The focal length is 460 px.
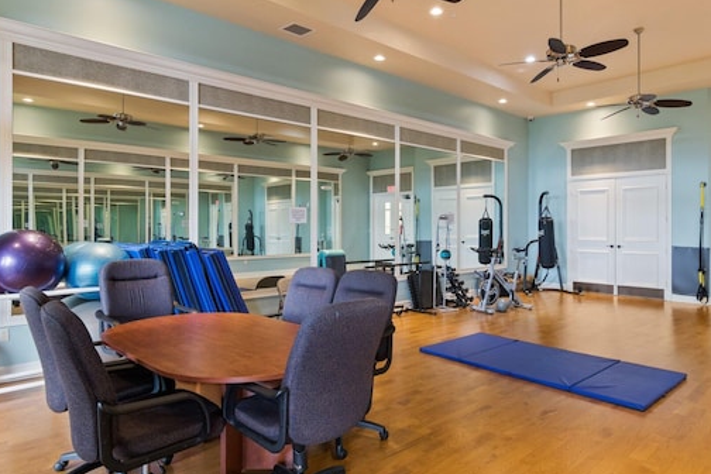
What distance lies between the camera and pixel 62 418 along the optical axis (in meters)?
3.35

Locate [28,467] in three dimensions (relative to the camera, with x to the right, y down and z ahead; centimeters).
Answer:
(-179, 128, 265)

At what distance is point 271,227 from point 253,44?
2.24m

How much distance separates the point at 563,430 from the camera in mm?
2919

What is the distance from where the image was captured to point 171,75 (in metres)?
4.92

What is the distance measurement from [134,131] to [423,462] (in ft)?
14.1

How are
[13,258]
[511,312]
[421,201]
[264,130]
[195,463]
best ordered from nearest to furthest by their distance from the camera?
[195,463] < [13,258] < [264,130] < [511,312] < [421,201]

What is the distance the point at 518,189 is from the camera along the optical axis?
9.44 metres

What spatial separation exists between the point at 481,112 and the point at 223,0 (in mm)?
5356

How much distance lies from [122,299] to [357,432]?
190cm

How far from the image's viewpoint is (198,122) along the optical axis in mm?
5168

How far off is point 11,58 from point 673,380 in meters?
6.23

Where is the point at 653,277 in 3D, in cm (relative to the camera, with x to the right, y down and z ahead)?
(551, 74, 806)

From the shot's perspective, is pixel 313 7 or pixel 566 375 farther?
pixel 313 7

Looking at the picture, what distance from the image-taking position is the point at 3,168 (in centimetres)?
406

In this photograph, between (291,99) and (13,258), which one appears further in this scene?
(291,99)

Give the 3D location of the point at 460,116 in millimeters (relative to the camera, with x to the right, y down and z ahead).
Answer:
(1916, -2180, 8180)

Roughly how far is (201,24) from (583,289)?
8171 mm

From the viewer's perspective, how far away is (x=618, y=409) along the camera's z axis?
10.6ft

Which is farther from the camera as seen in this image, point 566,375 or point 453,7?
point 453,7

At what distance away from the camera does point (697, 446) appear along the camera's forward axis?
8.63 ft

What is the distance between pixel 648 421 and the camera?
3008mm

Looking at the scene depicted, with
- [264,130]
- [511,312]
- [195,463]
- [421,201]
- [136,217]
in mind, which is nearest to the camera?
[195,463]
